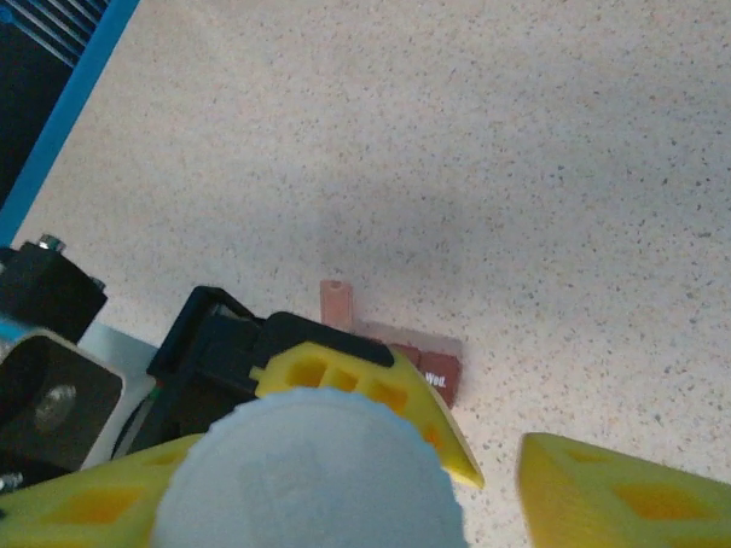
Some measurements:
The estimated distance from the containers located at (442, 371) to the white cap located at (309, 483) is 28.0 centimetres.
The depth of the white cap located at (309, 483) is 6.3 centimetres.
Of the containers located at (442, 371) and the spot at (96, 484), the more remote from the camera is the containers located at (442, 371).
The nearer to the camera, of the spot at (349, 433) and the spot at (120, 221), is the spot at (349, 433).
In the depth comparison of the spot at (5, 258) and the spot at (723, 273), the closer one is the spot at (5, 258).
